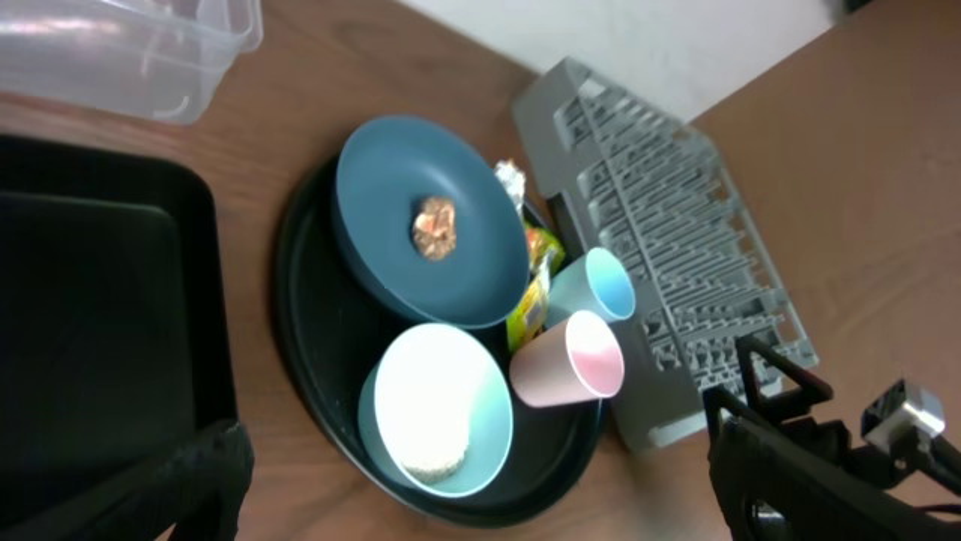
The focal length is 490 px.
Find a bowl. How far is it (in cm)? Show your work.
Position in the image: (436, 377)
Edges: (404, 484), (475, 340)
Size in pixels = √((475 − 404)² + (484 − 340)²) = 161 px
Actual size ≈ 11.8 cm
Distance from the camera = focal length × actual size ÷ size in pixels = 490 × 11.8 ÷ 161 = 35.9 cm
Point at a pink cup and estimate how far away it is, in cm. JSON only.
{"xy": [568, 365], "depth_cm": 38.8}
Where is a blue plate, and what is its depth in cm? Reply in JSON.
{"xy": [409, 163], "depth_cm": 46.2}
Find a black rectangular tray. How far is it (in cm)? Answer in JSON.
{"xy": [117, 380], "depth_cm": 26.1}
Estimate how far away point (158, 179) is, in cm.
29.3
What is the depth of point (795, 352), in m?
0.821
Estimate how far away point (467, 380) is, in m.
0.393
